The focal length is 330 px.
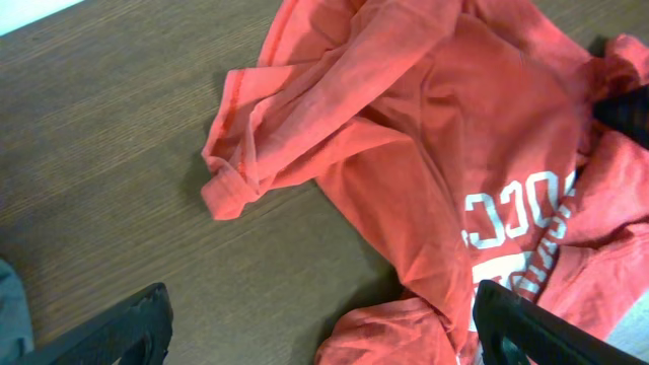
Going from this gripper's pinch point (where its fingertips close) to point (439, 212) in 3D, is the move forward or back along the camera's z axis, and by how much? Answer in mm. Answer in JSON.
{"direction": "forward", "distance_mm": 161}

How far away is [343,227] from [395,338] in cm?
9.7

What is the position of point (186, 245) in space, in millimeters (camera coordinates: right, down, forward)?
(-117, 53, 276)

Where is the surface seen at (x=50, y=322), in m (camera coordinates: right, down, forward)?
(-0.219, 0.111, 0.259)

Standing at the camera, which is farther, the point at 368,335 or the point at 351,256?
the point at 351,256

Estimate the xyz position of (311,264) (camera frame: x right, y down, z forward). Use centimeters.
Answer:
(-1.2, 7.0, 28.4)

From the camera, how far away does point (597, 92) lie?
0.313 meters

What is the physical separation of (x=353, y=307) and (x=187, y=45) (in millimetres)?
276

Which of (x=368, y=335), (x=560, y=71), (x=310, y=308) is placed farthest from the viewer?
(x=560, y=71)

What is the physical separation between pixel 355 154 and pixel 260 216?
0.320ft

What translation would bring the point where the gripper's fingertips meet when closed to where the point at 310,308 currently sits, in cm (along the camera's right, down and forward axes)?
(-1.2, 7.3, 18.4)

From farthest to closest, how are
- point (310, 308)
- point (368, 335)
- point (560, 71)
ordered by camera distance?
point (560, 71) → point (310, 308) → point (368, 335)

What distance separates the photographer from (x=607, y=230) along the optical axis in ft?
0.957

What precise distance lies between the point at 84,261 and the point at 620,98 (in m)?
0.465

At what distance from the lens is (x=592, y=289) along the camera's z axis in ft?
0.943

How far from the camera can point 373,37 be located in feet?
0.833

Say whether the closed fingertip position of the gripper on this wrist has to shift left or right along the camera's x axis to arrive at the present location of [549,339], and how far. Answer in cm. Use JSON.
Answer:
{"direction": "right", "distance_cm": 4.6}

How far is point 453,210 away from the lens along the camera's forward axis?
27.4cm

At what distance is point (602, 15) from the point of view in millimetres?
340

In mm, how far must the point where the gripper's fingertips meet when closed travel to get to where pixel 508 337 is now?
48

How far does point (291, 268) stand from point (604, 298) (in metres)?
0.278

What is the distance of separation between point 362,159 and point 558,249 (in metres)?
0.190

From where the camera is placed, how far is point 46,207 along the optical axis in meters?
0.270

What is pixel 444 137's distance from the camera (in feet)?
0.970

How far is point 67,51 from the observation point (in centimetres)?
28.6

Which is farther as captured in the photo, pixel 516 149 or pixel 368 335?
pixel 516 149
